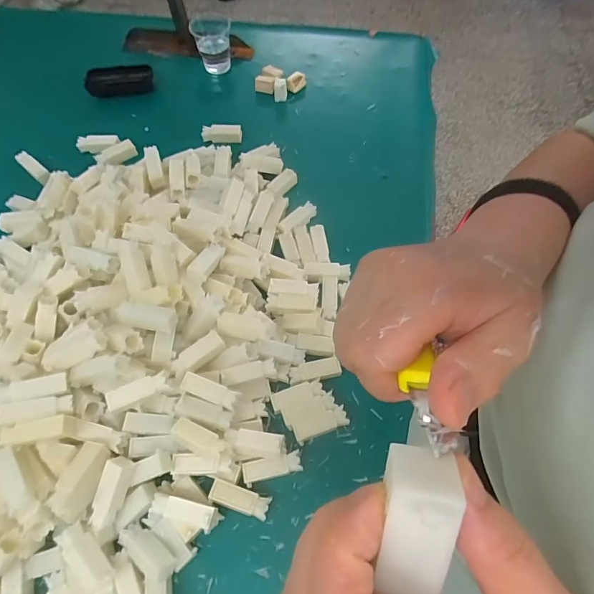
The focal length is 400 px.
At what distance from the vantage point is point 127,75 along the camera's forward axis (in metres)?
0.717

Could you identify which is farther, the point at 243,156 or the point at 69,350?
the point at 243,156

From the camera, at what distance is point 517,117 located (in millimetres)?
1565

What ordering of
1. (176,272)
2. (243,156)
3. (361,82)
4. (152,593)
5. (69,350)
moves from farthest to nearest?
(361,82)
(243,156)
(176,272)
(69,350)
(152,593)

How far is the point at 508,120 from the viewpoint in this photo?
156.7 cm

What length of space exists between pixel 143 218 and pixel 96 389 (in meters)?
0.217

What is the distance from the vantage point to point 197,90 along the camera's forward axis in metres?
0.724

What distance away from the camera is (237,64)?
0.742m

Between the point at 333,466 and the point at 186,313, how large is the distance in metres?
0.238

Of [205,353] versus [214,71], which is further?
[214,71]

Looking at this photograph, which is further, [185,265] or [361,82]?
[361,82]

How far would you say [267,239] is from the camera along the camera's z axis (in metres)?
0.564

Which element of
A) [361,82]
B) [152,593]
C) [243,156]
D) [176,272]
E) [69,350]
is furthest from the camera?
[361,82]

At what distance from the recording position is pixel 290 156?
64.3 cm

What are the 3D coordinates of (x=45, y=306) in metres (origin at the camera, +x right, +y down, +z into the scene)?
(-0.277, 0.011, 0.456)

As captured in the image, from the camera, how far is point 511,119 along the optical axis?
1.566 m

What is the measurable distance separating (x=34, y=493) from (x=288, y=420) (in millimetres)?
246

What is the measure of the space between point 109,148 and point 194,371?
41.1 cm

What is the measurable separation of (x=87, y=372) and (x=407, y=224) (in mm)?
477

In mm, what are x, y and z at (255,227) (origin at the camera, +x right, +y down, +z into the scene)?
(-58, -96, 562)

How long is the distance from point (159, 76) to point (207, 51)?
0.096m

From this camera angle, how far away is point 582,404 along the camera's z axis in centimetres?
16.5

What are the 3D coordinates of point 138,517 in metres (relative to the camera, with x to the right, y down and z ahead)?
(-0.159, 0.221, 0.407)
